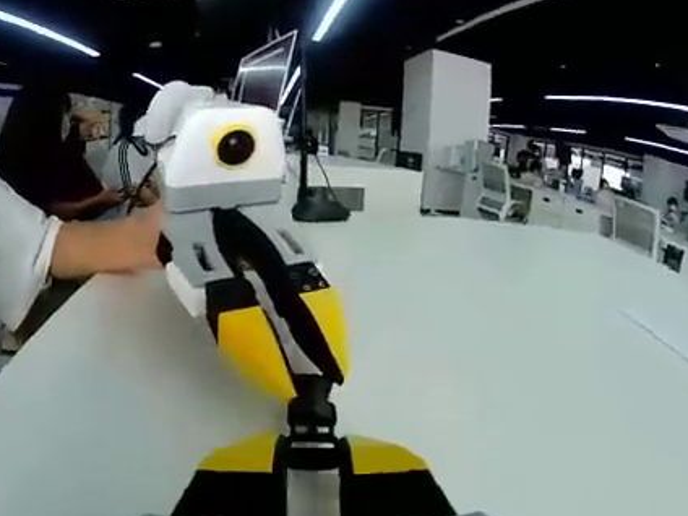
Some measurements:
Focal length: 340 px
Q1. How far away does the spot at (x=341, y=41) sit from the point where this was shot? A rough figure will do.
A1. 459 cm

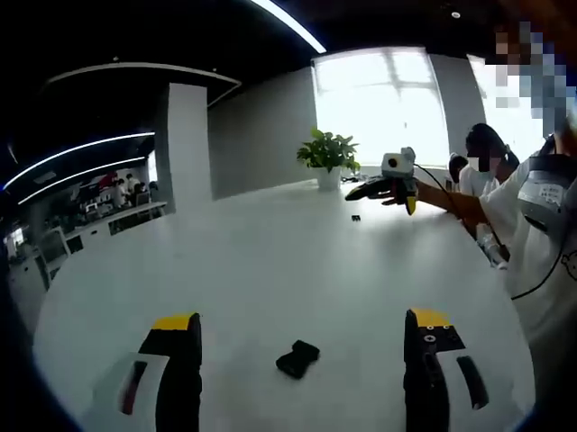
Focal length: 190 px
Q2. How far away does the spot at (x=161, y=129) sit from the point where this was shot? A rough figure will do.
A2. 209 cm

